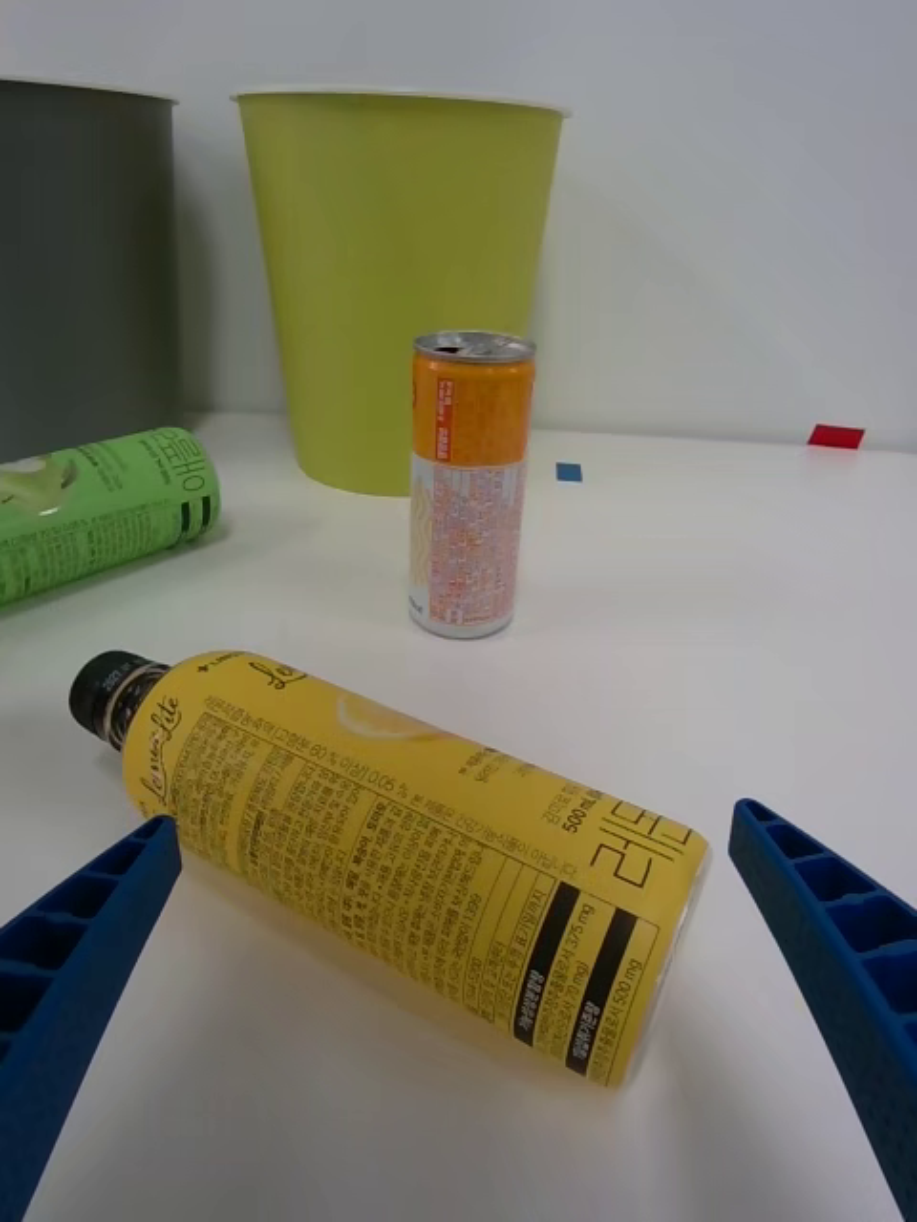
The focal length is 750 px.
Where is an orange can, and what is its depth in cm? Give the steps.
Position in the image: (469, 487)
Opposite edges: (467, 639), (474, 333)
Apparent size = sqrt((474 - 467)**2 + (639 - 333)**2) = 306 px
Physical size ~ 13.8 cm
Distance from the camera = focal length * physical size / apparent size = 750 * 13.8 / 306 = 33.8 cm
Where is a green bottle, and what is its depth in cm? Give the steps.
Position in the image: (98, 506)
Opposite edges: (76, 448), (117, 565)
Apparent size = sqrt((117 - 76)**2 + (565 - 448)**2) = 124 px
Physical size ~ 6.2 cm
Distance from the camera = focal length * physical size / apparent size = 750 * 6.2 / 124 = 37.5 cm
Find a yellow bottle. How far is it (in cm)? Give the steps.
Position in the image: (409, 862)
Opposite edges: (331, 930), (416, 720)
Apparent size = sqrt((416 - 331)**2 + (930 - 720)**2) = 227 px
Physical size ~ 5.9 cm
Distance from the camera = focal length * physical size / apparent size = 750 * 5.9 / 227 = 19.5 cm
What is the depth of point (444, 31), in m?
0.513
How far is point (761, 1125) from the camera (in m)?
0.182
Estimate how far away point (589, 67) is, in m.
0.522
